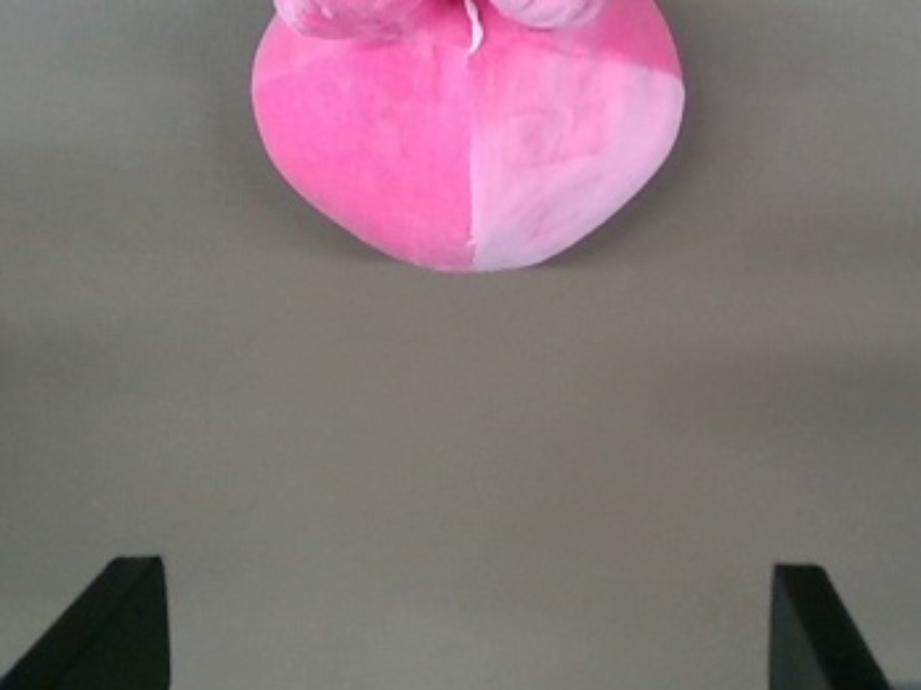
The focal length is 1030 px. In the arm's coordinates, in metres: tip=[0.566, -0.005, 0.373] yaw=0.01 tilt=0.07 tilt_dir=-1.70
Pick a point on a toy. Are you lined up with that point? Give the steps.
Toy: at (468, 78)
Where the gripper would land: (521, 244)
Gap right in the picture ~ -0.016 m
Gap up in the picture ~ 0.070 m
Picture right, in the arm's axes = (cos(yaw), sin(yaw)) = (cos(0.01), sin(0.01)) = (1.000, 0.010)
Picture up, in the arm's axes = (-sin(yaw), cos(yaw)) = (-0.010, 1.000)
Move = gap right * picture right + gap up * picture up = -0.016 * (1.000, 0.010) + 0.070 * (-0.010, 1.000) = (-0.017, 0.070) m
New position = tip + move = (0.566, -0.005) + (-0.017, 0.070) = (0.549, 0.065) m
Length of the move = sqrt((-0.017)**2 + 0.070**2) = 0.072 m
Lined up (within 0.02 m)? 0.072 >= 0.02, so no
